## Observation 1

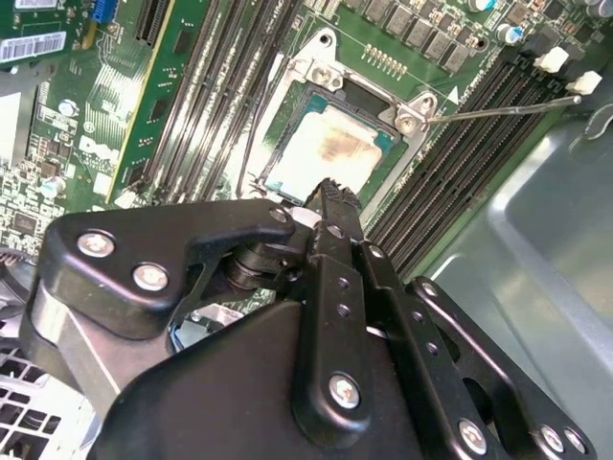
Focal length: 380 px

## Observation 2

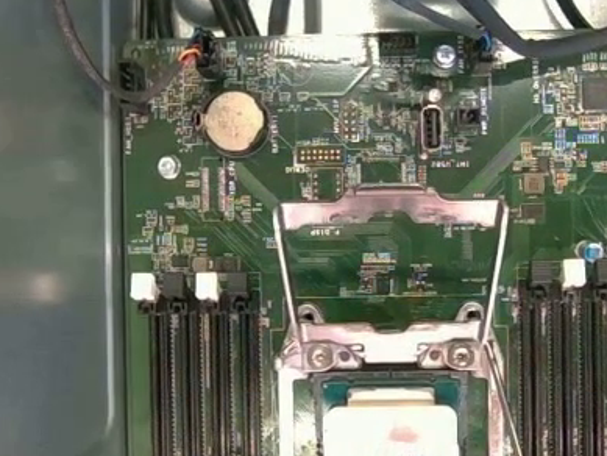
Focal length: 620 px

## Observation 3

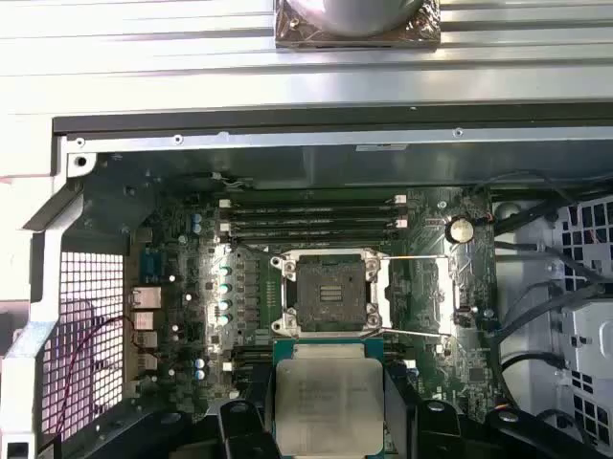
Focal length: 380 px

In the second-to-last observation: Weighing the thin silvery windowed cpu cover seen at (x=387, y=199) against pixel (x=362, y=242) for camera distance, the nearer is the thin silvery windowed cpu cover seen at (x=387, y=199).
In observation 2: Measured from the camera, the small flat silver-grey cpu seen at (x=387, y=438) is 19.6 cm away.
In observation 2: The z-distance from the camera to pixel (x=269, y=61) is 21.5 cm.
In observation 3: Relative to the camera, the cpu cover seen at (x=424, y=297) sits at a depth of 32.6 cm.
